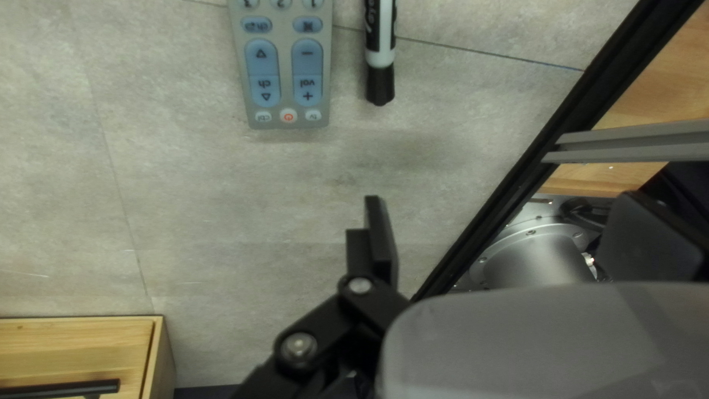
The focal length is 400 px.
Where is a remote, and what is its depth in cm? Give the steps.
Position in the image: (281, 28)
Edges: (239, 64), (330, 64)
Span in the image = 330 - 239 = 91 px
Actual span: about 4.6 cm
Distance from the camera = focal length * actual span / span in the image = 400 * 4.6 / 91 = 20.2 cm
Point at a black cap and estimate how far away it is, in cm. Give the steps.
Position in the image: (380, 75)
Edges: (379, 68), (380, 105)
Span in the image = sqrt((380 - 379)^2 + (105 - 68)^2) = 37 px
Actual span: about 2.2 cm
Distance from the camera = focal length * actual span / span in the image = 400 * 2.2 / 37 = 23.8 cm
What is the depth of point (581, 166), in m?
0.334
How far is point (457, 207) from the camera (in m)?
0.352
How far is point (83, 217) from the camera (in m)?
0.303
